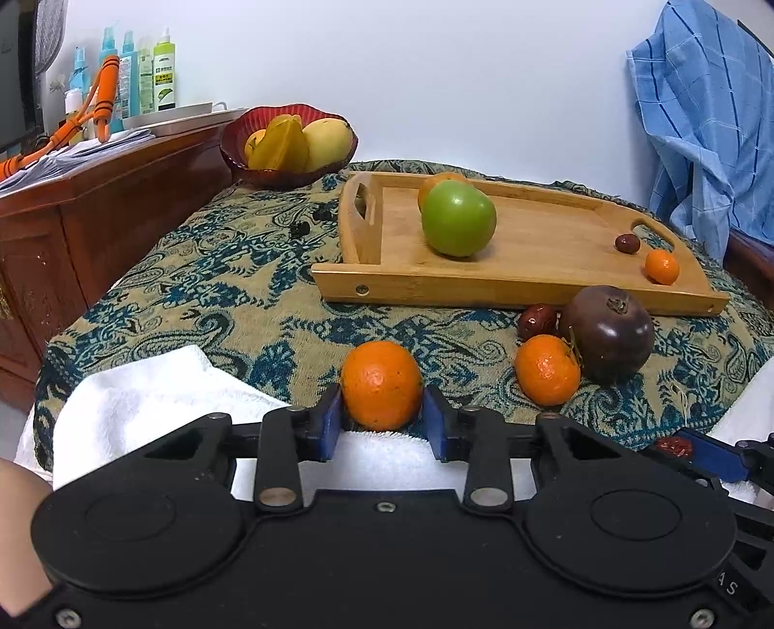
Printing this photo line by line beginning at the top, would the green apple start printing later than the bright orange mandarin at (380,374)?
No
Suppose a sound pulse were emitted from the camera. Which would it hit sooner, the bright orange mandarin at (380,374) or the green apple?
The bright orange mandarin
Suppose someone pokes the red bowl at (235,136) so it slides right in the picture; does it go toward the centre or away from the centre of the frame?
Toward the centre
